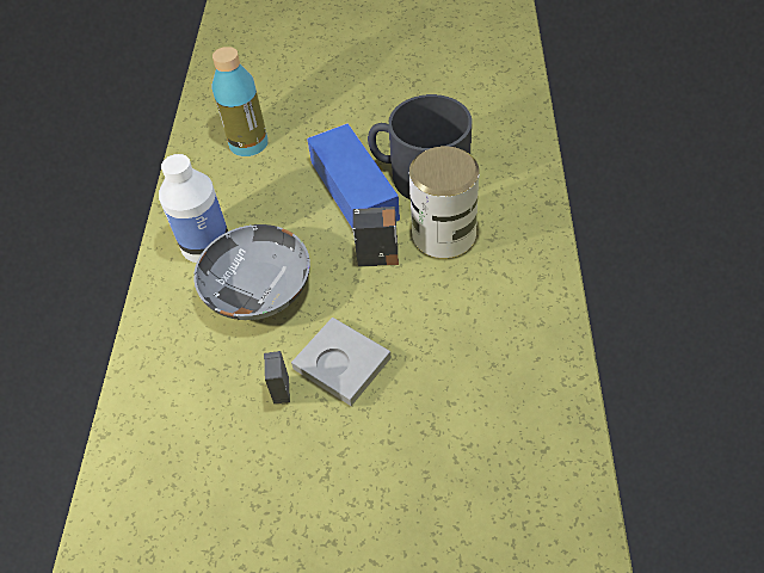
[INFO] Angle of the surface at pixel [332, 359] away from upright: 90 deg
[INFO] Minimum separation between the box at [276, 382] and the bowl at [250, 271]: 0.058 m
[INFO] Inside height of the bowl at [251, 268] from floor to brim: 0.031 m
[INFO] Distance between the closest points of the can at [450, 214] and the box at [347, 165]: 0.021 m
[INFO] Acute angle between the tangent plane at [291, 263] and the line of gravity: 56 deg
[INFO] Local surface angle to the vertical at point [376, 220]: 89 deg
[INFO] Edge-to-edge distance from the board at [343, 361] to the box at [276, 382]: 0.009 m
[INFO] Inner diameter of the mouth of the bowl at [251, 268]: 0.123 m
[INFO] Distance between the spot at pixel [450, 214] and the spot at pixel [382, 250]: 0.090 m
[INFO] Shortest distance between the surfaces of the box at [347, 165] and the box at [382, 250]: 0.016 m
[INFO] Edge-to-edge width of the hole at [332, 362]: 0.034 m
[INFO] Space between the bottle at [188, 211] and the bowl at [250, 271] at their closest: 0.005 m
